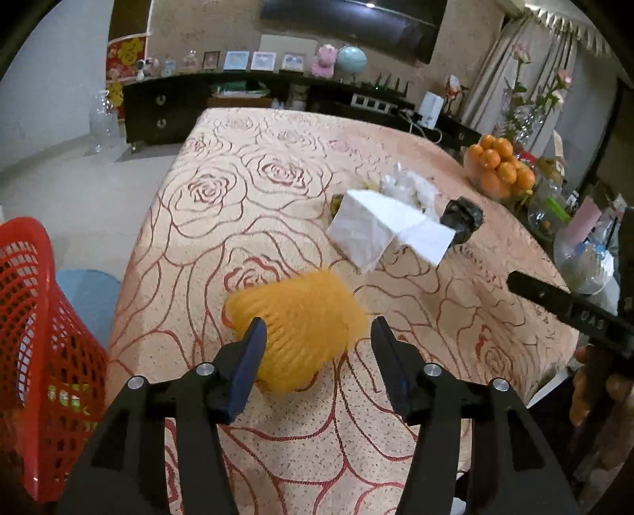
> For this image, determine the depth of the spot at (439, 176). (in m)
0.426 m
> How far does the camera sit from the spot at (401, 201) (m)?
0.221 m
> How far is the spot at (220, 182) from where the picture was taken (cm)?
25.2 cm
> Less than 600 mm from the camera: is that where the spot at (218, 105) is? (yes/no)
no
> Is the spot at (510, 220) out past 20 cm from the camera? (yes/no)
yes
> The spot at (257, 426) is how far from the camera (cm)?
10.9 cm
